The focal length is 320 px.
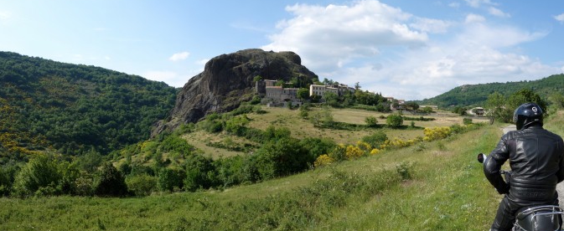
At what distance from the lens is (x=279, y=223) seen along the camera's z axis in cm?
1393

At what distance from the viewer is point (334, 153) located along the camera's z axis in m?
52.6

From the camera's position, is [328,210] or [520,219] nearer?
[520,219]

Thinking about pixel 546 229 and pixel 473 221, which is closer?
pixel 546 229

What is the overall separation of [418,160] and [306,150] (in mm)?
33067

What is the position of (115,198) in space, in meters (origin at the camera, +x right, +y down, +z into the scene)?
(-16.58, 8.29, 31.74)

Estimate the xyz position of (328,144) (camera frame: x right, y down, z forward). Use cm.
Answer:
(1008, 636, 7065)

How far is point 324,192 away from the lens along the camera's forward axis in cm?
1500

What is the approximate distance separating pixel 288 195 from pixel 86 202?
1973 centimetres

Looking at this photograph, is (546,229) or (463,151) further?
(463,151)

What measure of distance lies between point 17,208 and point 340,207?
24846mm

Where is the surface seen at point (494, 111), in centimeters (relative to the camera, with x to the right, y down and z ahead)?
(3711, -65, 5680)

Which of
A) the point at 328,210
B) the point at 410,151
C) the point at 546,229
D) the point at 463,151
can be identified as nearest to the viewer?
the point at 546,229

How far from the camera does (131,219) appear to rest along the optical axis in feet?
72.3

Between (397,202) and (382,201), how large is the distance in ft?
2.84

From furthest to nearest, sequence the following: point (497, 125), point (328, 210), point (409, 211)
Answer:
point (497, 125)
point (328, 210)
point (409, 211)

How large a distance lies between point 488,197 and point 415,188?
398 cm

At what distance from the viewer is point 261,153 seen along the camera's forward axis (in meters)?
50.7

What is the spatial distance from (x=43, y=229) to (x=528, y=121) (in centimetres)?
2395

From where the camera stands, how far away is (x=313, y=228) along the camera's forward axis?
425 inches

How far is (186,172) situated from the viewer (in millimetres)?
63830

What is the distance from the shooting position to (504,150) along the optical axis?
439 centimetres

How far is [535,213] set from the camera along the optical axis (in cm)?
416
